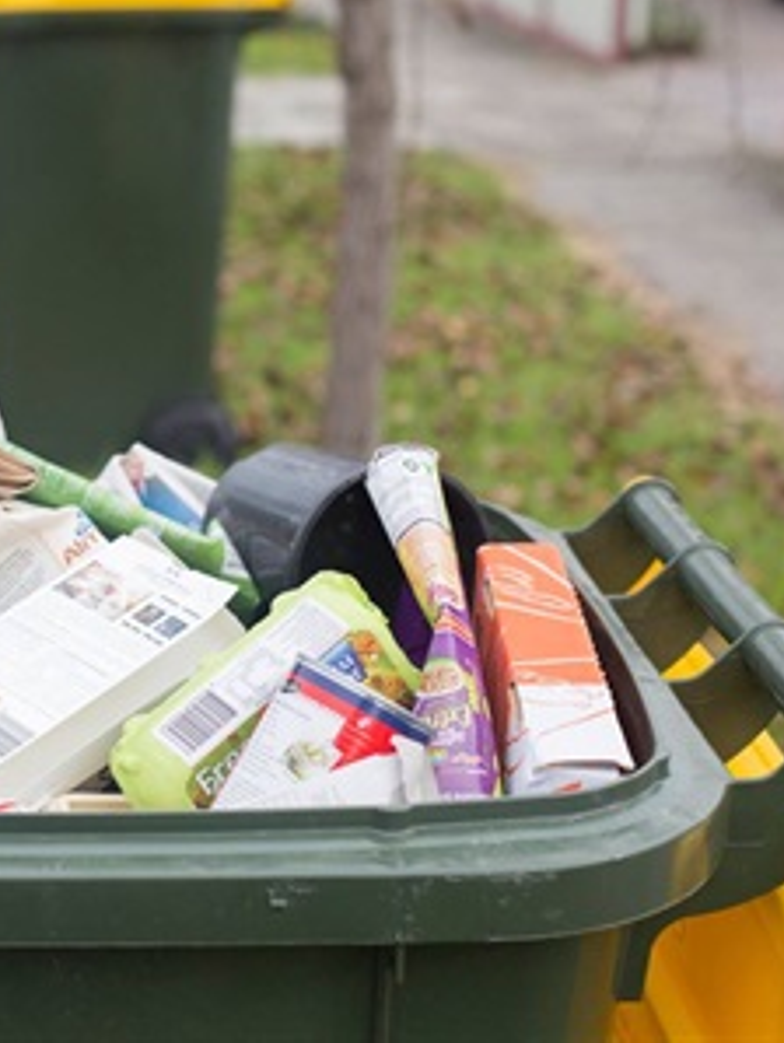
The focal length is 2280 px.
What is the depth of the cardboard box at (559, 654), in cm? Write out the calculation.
Endpoints: (527, 542), (570, 794)
Actual size ≈ 23.8 cm
Size in pixels = sqrt((570 - 527)^2 + (794 - 542)^2) = 256 px
Depth = focal length * actual size / size in pixels = 2280 * 23.8 / 256 = 212.0 cm
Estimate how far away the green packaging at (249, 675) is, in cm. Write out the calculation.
Endpoints: (113, 781), (388, 622)
Actual size ≈ 29.2 cm
Size in pixels = sqrt((388 - 113)^2 + (781 - 622)^2) = 318 px
Depth = focal length * actual size / size in pixels = 2280 * 29.2 / 318 = 209.4 cm
